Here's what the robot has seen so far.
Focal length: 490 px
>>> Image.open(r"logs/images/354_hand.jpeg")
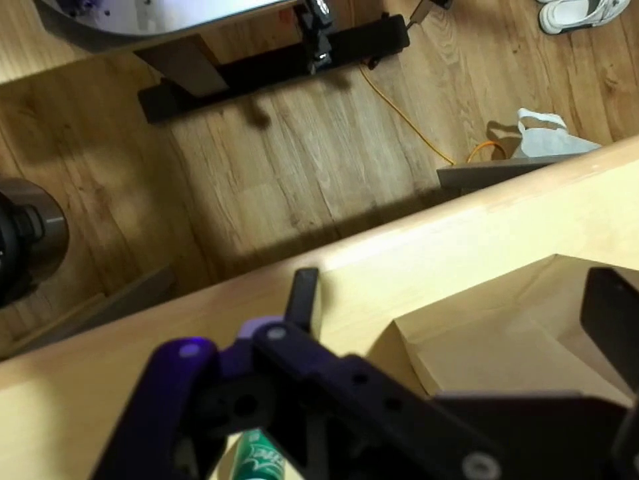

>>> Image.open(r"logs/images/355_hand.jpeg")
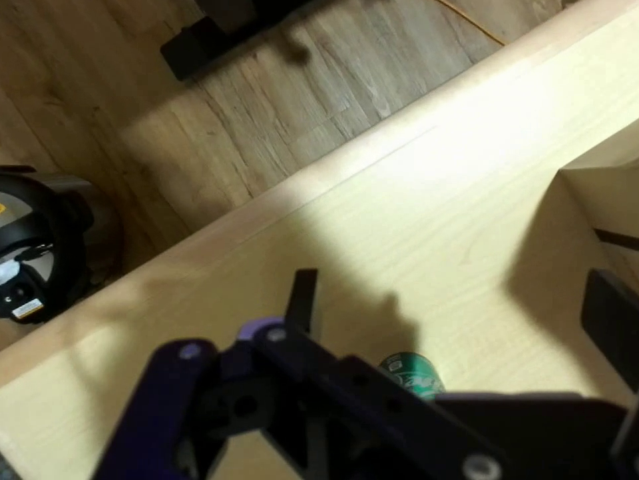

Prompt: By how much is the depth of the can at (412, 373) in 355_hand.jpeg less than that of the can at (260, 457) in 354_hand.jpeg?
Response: 6.2 inches.

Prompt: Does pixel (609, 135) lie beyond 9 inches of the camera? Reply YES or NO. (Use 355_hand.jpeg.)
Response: YES.

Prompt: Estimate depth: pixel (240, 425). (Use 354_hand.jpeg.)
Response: 4.6 inches.

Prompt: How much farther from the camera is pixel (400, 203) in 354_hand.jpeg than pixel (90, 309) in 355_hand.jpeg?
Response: 36.3 inches.

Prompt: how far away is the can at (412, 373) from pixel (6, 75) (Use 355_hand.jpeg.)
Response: 47.0 inches.

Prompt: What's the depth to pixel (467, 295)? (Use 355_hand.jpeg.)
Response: 15.5 inches.

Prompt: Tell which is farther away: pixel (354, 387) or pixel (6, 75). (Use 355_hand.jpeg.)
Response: Pixel (6, 75).

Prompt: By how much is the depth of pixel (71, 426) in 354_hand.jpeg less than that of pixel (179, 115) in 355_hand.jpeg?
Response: 22.6 inches.

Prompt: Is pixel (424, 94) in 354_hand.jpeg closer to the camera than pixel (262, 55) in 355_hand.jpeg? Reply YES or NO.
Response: NO.

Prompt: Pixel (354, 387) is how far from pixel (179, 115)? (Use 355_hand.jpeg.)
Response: 45.2 inches.

